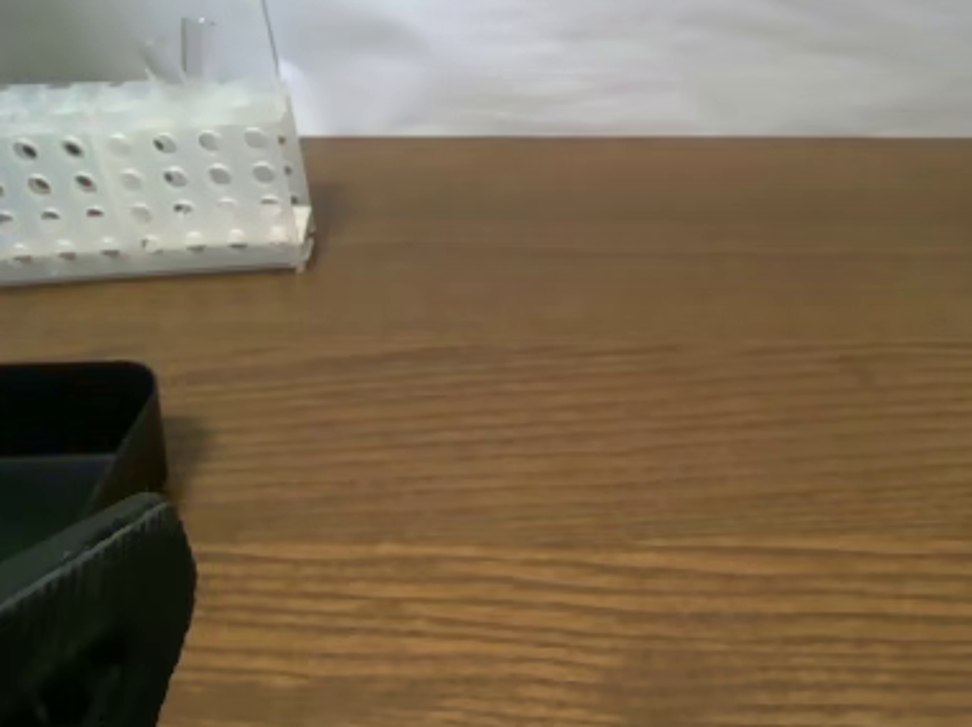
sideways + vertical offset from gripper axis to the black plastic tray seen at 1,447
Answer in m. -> left by 0.243, down by 0.140
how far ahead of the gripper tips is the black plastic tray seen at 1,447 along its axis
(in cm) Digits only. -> 18.9
